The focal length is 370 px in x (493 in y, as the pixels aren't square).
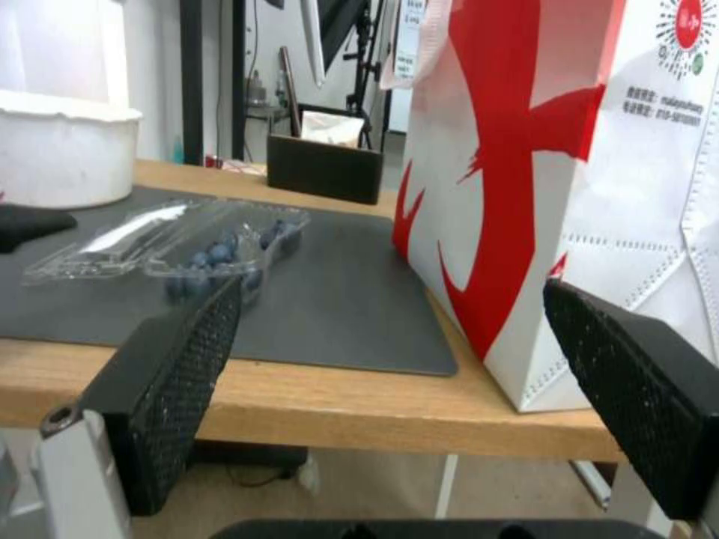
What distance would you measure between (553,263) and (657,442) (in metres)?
0.141

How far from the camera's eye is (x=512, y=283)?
0.772 ft

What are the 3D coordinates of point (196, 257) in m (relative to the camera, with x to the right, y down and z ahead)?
(-0.152, -0.011, 0.337)

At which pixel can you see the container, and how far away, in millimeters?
(217, 251), 353 millimeters

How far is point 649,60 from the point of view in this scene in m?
0.185

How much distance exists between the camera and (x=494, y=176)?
25.2 cm

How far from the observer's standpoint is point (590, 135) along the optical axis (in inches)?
7.43

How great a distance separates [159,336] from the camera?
0.087 metres

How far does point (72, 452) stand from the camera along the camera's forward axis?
0.062m

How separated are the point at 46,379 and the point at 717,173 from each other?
40.9cm

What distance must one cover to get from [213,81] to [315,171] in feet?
1.891

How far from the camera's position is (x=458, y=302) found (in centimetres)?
30.0

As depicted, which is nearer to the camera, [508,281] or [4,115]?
[508,281]

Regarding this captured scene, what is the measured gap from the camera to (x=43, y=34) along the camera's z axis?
0.682 m

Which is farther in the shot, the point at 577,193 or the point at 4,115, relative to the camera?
the point at 4,115

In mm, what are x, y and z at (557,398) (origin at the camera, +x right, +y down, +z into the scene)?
(123, 58, 224)

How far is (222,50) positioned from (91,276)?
1.009 m

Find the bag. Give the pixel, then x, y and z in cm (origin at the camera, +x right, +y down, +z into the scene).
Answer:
(525, 188), at (10.3, -4.0, 22.5)

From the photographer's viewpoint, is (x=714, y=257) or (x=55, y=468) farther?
(x=714, y=257)
